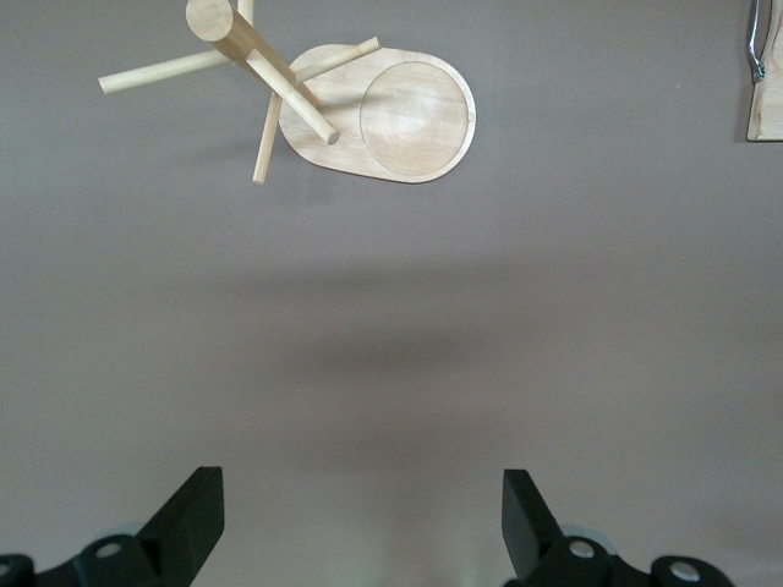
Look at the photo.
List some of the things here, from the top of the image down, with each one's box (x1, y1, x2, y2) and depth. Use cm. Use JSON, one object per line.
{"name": "wooden mug tree", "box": [99, 0, 476, 183], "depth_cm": 51.5}
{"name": "wooden board", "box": [280, 44, 476, 183], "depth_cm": 51.5}

